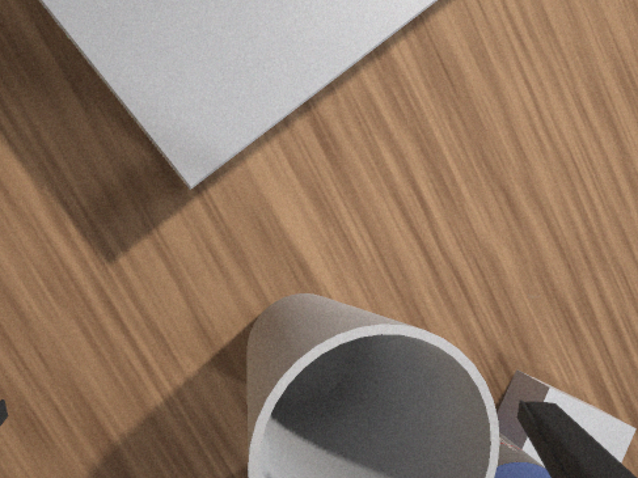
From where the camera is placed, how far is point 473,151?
27.4 cm

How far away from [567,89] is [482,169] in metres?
0.067

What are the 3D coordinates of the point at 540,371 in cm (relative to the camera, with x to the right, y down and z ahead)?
(12.2, 7.2, 29.6)

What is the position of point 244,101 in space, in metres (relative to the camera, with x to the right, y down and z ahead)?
(-0.027, -0.050, 0.183)

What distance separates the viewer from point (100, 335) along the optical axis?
0.771ft

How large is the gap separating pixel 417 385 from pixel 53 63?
0.205 metres

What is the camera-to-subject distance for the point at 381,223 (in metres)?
0.264

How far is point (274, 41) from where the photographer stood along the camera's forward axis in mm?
184

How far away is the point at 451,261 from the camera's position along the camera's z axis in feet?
0.906

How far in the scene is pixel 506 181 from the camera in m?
0.280

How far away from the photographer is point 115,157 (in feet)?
0.752

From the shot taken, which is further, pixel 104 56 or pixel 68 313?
pixel 68 313

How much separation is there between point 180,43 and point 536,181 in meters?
0.202

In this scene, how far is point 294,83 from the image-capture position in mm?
187

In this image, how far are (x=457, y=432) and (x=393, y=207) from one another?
11.7 cm
